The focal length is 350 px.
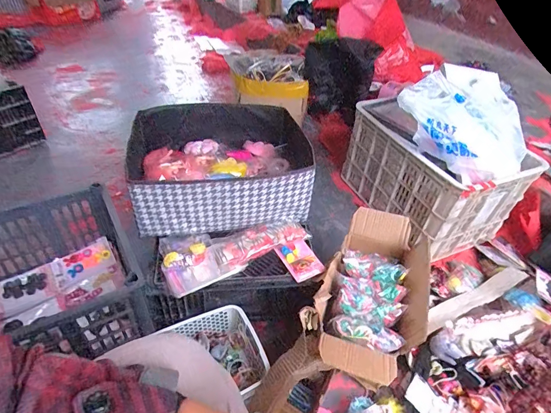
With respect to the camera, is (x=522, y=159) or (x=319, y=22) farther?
(x=319, y=22)

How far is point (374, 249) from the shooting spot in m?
0.89

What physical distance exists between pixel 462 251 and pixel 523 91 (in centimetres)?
109.4

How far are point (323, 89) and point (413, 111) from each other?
602 millimetres

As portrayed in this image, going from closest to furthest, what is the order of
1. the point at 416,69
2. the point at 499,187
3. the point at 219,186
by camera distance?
the point at 219,186 < the point at 499,187 < the point at 416,69

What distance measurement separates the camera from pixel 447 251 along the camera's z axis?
109.0 cm

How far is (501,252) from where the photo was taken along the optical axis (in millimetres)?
1099

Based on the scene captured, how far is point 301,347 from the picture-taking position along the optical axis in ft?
2.19

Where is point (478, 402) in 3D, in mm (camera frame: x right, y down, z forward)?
(427, 411, 734)

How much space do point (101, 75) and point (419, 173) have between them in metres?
1.71

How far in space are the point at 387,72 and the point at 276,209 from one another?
1009 millimetres

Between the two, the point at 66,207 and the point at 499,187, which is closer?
the point at 66,207

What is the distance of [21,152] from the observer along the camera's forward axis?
1.41m

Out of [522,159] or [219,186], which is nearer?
[219,186]

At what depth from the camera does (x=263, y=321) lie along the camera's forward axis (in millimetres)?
898

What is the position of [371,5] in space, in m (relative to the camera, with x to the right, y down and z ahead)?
(0.409, -0.853, 1.484)

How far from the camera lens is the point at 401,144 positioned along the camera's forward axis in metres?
1.04

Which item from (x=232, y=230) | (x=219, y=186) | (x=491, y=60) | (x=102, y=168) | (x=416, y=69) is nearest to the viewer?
(x=219, y=186)

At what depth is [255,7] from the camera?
7.426ft

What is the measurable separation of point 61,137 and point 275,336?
51.11 inches

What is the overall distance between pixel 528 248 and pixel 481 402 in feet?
1.92

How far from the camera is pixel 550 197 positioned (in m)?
1.11

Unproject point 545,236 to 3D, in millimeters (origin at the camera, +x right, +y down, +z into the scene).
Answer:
(830, 92, 1076)
